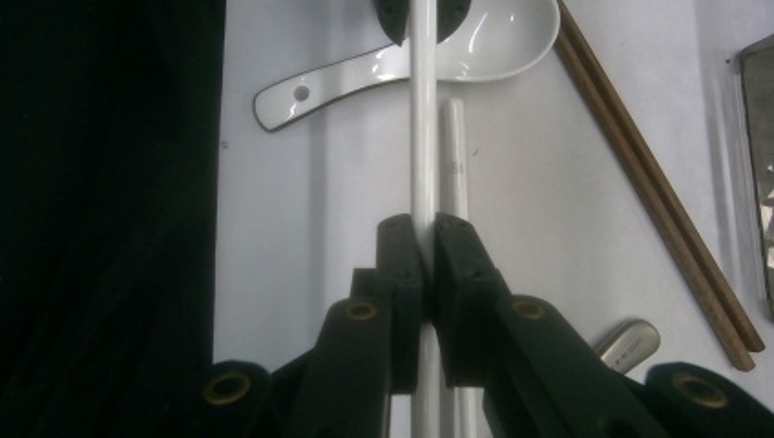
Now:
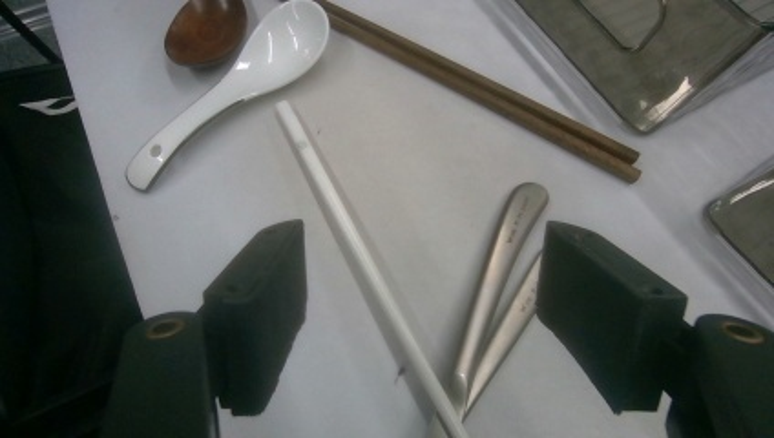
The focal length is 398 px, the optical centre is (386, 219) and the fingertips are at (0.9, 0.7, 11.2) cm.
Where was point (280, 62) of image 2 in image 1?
[480, 56]
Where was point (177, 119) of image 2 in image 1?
[342, 68]
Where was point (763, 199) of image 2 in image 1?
out of view
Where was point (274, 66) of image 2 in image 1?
[472, 56]
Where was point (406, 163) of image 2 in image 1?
[544, 237]
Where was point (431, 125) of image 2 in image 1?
[589, 206]
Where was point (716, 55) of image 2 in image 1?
out of view
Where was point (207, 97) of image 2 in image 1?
[382, 56]
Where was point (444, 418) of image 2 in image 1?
out of view
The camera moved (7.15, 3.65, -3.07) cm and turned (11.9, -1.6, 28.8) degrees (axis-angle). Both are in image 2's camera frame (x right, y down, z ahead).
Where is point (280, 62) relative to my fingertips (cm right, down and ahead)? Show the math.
Same point in image 1: (480, 56)
Lens distortion: small
With the camera's turn undone = (480, 56) rotated by (-11.9, 1.6, -28.8) degrees = (419, 117)
Disparity in x = 419 - 280 = 139 px
Pixels from centre = 419 - 386 = 33 px
Depth = (focal length · move right - pixels from centre · move ahead) / disparity = (398 · 7.15 - 33 · (-3.07)) / 139 = (2845.7 - (-101.31)) / 139 = 2947.01 / 139 = 21.2 cm
Right of the camera = (x - centre x) · depth / focal length = (280 - 386) · 21.2 / 398 = -5.6 cm
Down from the camera = (y - centre y) · depth / focal length = (62 - 219) · 21.2 / 398 = -8.4 cm
Offset = (right, down, depth) - fingertips = (-5.6, -8.4, 21.2) - (0.9, 0.7, 11.2) = (-6.5, -9.1, 10.0) cm
Between the fingers? no
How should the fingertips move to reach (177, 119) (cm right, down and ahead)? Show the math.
Same point in image 1: (342, 68)
Lens distortion: small
With the camera's turn undone = (342, 68) rotated by (-11.9, 1.6, -28.8) degrees = (311, 188)
Disparity in x = 311 - 177 = 134 px
Pixels from centre = 311 - 386 = -75 px
Depth = (focal length · move right - pixels from centre · move ahead) / disparity = (398 · 7.15 - (-75) · (-3.07)) / 134 = (2845.7 - 230.25) / 134 = 2615.45 / 134 = 19.5 cm
Right of the camera = (x - centre x) · depth / focal length = (177 - 386) · 19.5 / 398 = -10.2 cm
Down from the camera = (y - centre y) · depth / focal length = (119 - 219) · 19.5 / 398 = -4.9 cm
Offset = (right, down, depth) - fingertips = (-10.2, -4.9, 19.5) - (0.9, 0.7, 11.2) = (-11.1, -5.6, 8.3) cm
Between the fingers? no
